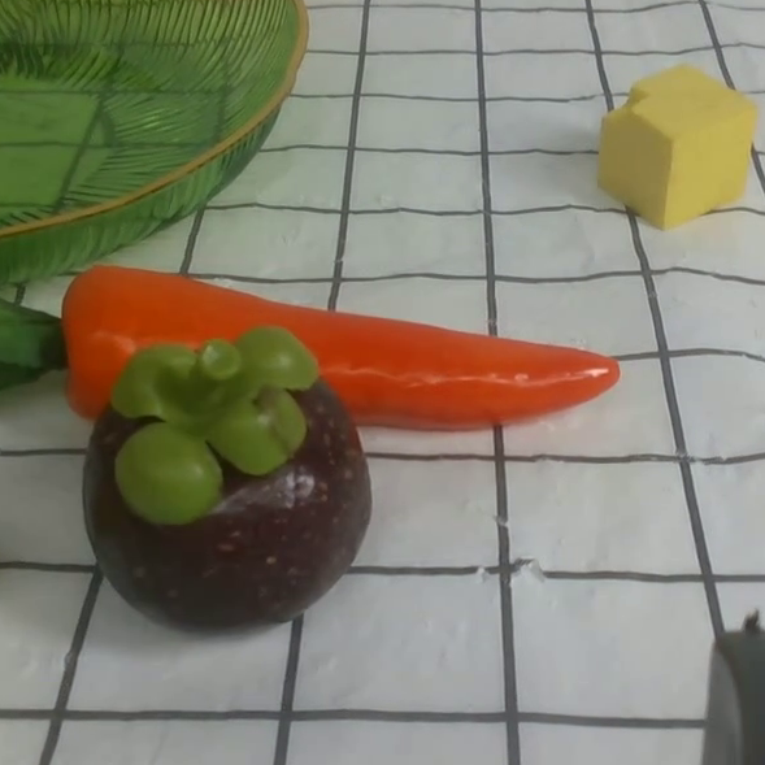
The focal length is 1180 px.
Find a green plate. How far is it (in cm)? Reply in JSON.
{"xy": [7, 98], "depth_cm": 46.8}
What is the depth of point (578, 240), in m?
0.40
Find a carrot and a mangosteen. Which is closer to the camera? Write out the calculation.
Carrot: pixel (417, 374), depth ≈ 31.7 cm
Mangosteen: pixel (226, 465), depth ≈ 24.6 cm
Depths: 24.6 < 31.7
Closer: mangosteen
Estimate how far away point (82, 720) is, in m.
0.26
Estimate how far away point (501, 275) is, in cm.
38.5
